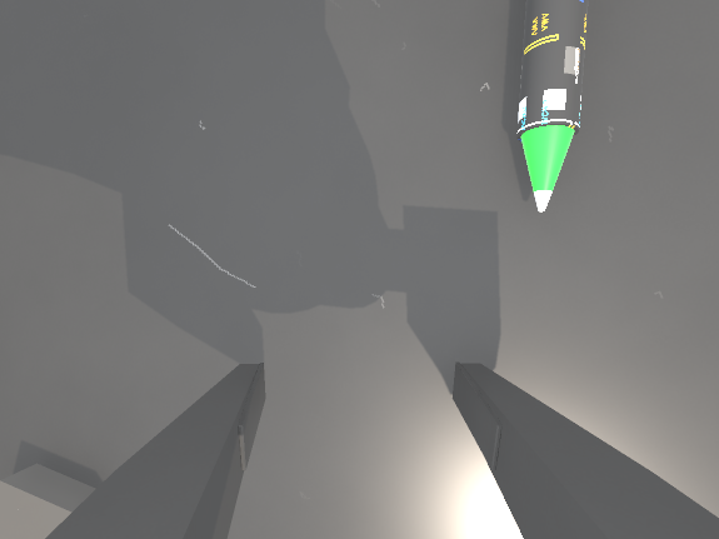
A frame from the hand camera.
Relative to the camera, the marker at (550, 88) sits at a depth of 4.7in.
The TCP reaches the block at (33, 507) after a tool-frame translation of 4.7in left, 2.1in down and 0.0in back.
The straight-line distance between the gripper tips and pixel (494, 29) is 4.9in.
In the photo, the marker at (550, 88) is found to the right of the gripper.
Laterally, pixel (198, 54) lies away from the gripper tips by 2.3in left.
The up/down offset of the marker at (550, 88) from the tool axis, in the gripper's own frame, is 3.5in up.
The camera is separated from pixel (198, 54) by 6.2in.
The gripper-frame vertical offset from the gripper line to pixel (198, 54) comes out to 4.3in up.
